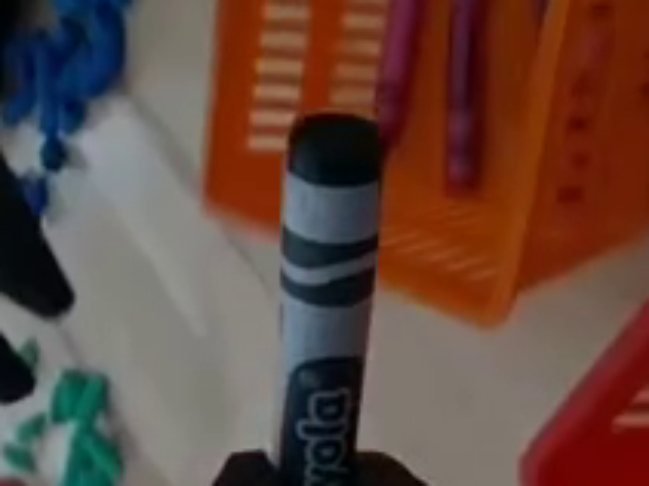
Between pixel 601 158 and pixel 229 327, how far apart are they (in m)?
0.195

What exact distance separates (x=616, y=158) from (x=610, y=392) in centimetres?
5.5

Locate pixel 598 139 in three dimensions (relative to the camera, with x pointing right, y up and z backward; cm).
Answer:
(5.4, 2.0, -20.5)

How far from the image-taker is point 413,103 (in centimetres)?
28.3

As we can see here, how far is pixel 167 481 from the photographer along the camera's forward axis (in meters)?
0.414

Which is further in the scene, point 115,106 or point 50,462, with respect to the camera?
point 50,462

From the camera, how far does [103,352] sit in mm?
457

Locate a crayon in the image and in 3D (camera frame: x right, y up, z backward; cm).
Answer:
(324, 287), at (0.0, -0.4, -8.4)

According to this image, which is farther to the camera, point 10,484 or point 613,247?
point 10,484

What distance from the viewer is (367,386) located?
0.311 meters

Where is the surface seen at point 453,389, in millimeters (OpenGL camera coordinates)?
(36, -42, -283)

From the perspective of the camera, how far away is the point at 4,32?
1.656 ft

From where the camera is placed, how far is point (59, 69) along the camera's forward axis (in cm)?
45.7

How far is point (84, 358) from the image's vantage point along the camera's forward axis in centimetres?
47.3

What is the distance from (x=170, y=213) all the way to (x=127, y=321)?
0.204ft

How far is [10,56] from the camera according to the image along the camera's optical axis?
507mm

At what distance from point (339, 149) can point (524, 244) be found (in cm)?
11.9

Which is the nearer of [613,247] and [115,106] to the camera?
[613,247]
